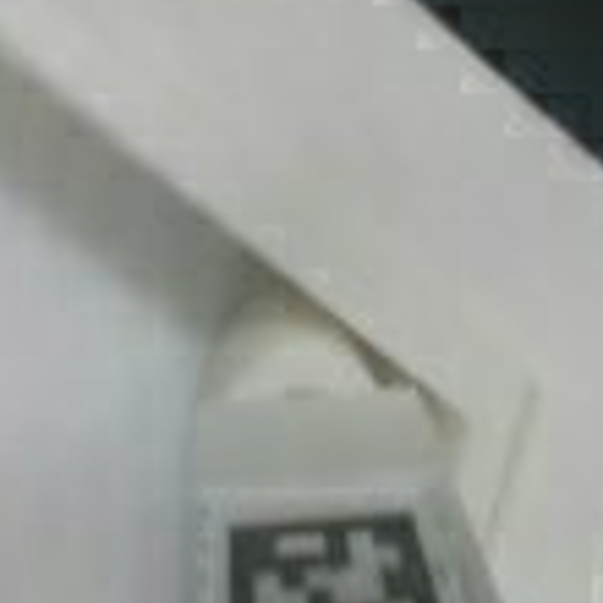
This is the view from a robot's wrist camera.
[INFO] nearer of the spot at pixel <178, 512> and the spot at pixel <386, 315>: spot at pixel <386, 315>
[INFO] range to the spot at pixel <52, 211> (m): 0.142
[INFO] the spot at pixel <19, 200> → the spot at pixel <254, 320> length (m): 0.041
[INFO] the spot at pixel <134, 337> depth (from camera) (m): 0.145
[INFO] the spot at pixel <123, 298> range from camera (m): 0.145
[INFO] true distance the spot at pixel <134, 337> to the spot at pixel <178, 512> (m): 0.019
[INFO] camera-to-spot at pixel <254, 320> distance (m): 0.135
